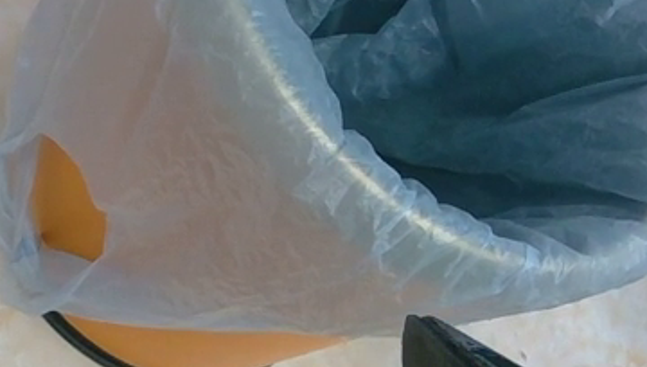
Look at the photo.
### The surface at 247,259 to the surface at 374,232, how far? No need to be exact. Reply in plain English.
Best guess: 44 mm.

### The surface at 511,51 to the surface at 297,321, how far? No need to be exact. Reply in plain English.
Best guess: 180 mm.

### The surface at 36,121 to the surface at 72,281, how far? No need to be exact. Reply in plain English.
Best guess: 78 mm.

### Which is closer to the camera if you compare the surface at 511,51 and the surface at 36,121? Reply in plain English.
the surface at 36,121

